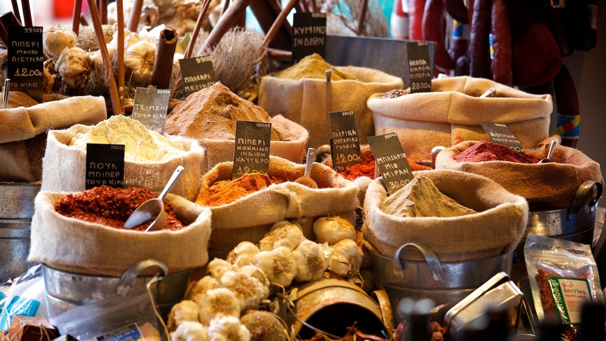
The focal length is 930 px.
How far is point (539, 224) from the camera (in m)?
1.503
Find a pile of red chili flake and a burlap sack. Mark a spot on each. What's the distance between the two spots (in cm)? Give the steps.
Pile of red chili flake: pixel (111, 206), depth ≈ 125.2 cm
Burlap sack: pixel (459, 114), depth ≈ 178.1 cm
Offset across the image ≈ 57.8 cm
Depth offset = 178.1 − 125.2 = 52.9 cm
Straight-line distance = √(offset across the image² + depth offset²) = √(57.8² + 52.9²) = 78.4 cm
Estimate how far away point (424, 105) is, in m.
1.801
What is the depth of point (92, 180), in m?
1.322
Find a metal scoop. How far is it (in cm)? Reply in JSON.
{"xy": [153, 208], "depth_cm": 124.2}
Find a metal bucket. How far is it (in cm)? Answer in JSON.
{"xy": [111, 288], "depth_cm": 118.9}
